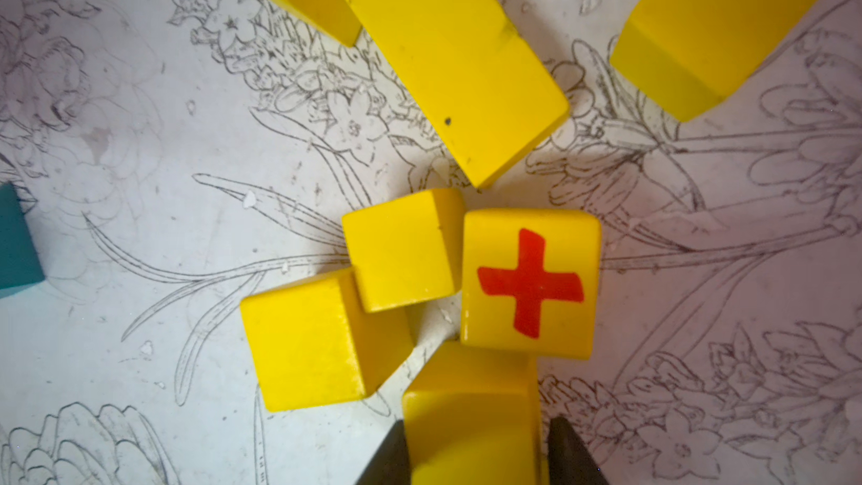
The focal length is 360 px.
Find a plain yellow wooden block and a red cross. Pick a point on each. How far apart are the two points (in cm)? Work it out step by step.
Plain yellow wooden block: at (469, 398), depth ≈ 8.1 cm
Red cross: at (530, 281), depth ≈ 7.6 cm
Difference in the image plane ≈ 2.9 cm
Depth difference = 8.1 - 7.6 = 0.5 cm
Distance = √(difference in the image plane² + depth difference²) = √(2.9² + 0.5²) = 2.9 cm
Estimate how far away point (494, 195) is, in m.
0.10
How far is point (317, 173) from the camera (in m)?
0.12
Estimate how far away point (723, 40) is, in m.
0.07
